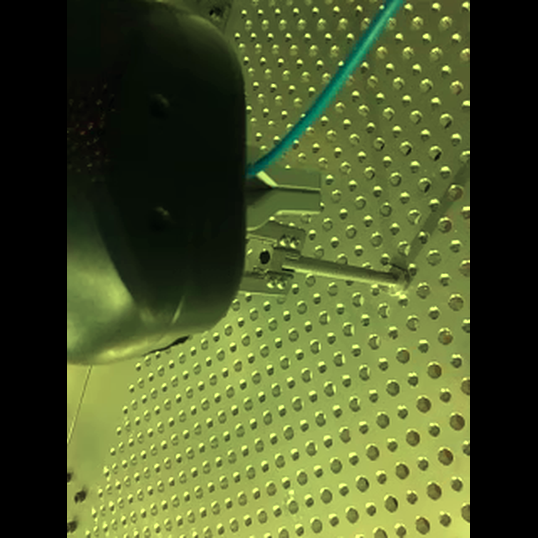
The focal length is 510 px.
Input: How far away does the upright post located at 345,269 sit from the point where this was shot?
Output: 26.4 cm
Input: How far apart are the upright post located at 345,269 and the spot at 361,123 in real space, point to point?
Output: 12.4 cm
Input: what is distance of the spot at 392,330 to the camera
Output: 31.2 cm
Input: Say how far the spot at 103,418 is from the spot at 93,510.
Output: 8.0 cm
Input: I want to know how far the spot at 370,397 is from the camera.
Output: 31.6 cm
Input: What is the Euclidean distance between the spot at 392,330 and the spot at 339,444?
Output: 7.9 cm
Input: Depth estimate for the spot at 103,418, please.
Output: 49.0 cm
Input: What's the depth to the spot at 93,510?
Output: 48.4 cm
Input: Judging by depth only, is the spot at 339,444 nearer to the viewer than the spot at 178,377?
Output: yes
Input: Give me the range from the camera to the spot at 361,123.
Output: 33.6 cm
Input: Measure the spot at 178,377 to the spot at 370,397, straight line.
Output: 17.7 cm
